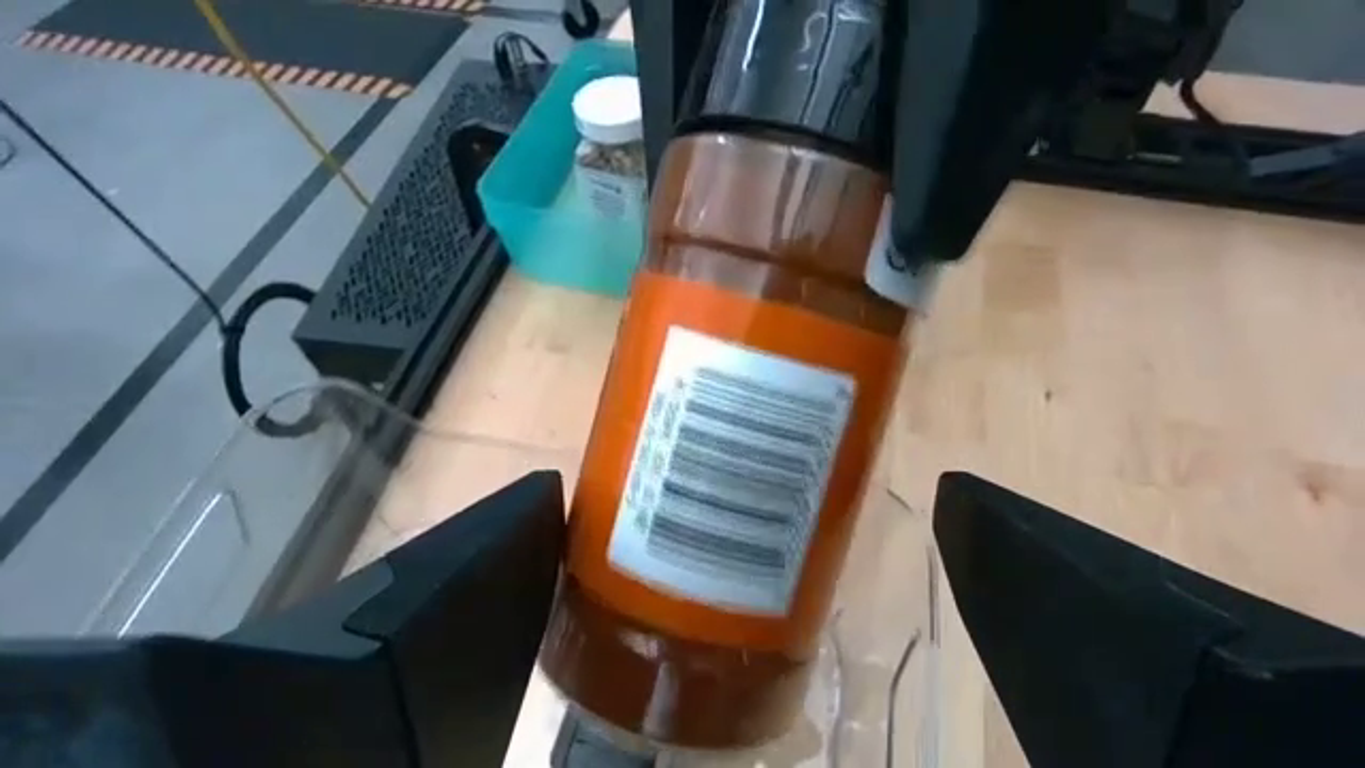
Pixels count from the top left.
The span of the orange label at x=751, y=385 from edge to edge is 4 centimetres.
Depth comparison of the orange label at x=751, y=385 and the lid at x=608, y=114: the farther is the lid.
